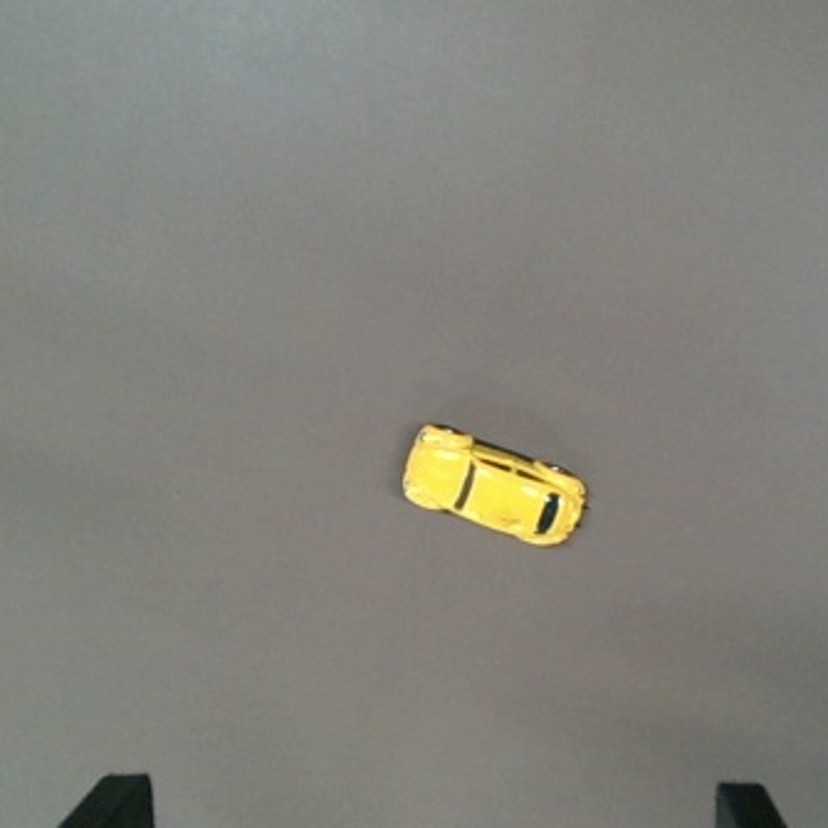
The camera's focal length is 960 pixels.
| the car measured width | 4.5 cm. |
| the car longest dimension | 10.7 cm. |
| range to the car | 54.6 cm. |
